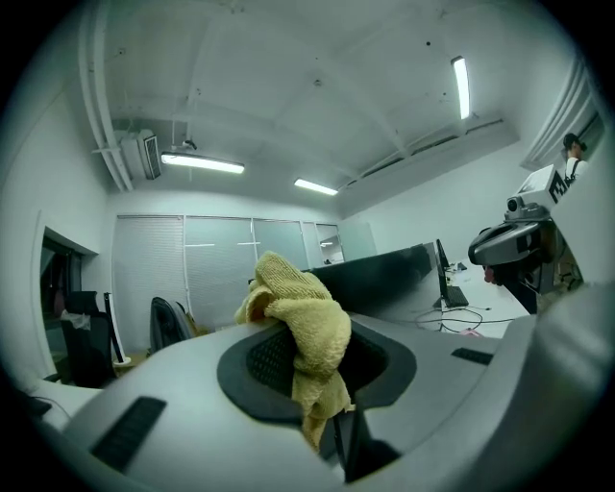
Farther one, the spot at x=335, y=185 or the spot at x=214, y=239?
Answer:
The spot at x=335, y=185.
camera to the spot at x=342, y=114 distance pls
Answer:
Approx. 2.02 meters.
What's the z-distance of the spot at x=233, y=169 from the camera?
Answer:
Approx. 1.87 meters.
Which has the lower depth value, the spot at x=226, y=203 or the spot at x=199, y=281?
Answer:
The spot at x=199, y=281.
